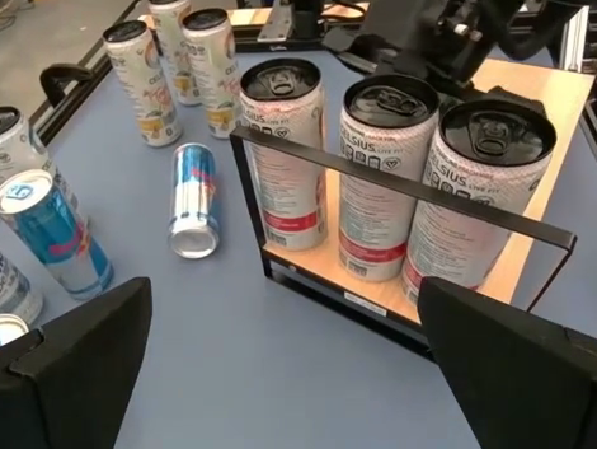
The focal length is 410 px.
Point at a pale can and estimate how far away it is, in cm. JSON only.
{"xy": [282, 87], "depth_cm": 27.0}
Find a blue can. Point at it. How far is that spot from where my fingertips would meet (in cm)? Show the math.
Where the fingertips would meet: pixel (286, 296), depth ≈ 11.0 cm
Blue can: pixel (31, 202), depth ≈ 32.9 cm
Forward = object depth − fingertip depth = 32.9 − 11.0 = 21.9 cm
Right of the fingertips ≈ -18.5 cm
Down from the fingertips ≈ -3.6 cm
Straight-line distance = √(forward² + right² + down²) = √(21.9² + (-18.5)² + (-3.6)²) = 28.9 cm
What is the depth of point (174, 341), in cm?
37.7
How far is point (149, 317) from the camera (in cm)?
10.3
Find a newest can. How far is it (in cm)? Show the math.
Position in the image: (130, 37)
Edge pixels: (122, 24), (167, 144)
Size in pixels = √((167 − 122)² + (144 − 24)²) = 128 px
True size ≈ 15.3 cm
Depth = focal length × true size / size in pixels = 410 × 15.3 / 128 = 49.0 cm
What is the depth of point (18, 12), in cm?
331.5
